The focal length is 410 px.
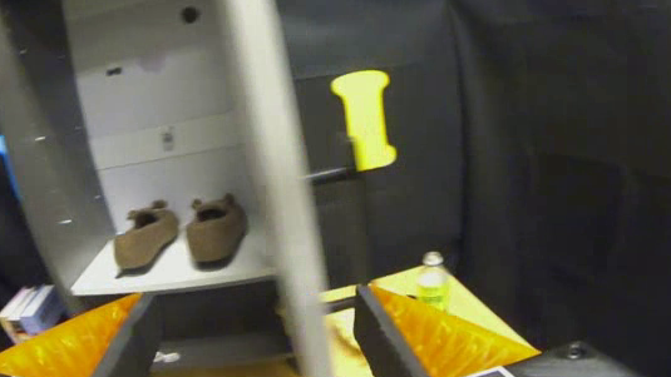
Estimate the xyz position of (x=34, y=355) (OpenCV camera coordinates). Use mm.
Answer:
(-82, 62, 87)

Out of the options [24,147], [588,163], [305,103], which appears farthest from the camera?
[305,103]

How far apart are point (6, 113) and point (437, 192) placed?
1.20 metres

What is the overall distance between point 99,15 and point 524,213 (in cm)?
124.6

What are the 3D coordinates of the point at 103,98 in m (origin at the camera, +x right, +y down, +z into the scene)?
(-0.451, -0.193, 0.693)

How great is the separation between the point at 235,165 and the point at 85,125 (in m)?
0.32

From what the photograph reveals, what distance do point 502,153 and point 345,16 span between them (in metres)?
0.66

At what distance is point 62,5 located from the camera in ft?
1.99

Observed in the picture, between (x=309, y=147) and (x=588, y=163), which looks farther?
(x=309, y=147)

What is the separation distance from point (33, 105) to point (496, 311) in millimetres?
1519

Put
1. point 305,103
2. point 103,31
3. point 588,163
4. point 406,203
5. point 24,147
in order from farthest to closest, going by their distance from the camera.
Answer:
point 406,203, point 305,103, point 588,163, point 103,31, point 24,147

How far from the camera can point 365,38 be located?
1.09 meters

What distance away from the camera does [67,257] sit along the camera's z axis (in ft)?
1.81

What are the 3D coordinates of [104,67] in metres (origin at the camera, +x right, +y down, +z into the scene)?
(-0.445, -0.262, 0.674)

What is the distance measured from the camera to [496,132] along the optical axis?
46.46 inches

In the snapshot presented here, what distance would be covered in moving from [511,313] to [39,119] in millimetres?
1475

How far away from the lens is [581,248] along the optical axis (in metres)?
0.95

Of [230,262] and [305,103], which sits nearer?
[230,262]

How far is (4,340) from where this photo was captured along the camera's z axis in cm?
93.8

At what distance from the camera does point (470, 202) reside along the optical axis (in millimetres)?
1352

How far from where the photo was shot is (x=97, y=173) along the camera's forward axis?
0.73 m

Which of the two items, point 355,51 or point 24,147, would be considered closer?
point 24,147

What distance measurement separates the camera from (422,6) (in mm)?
1118
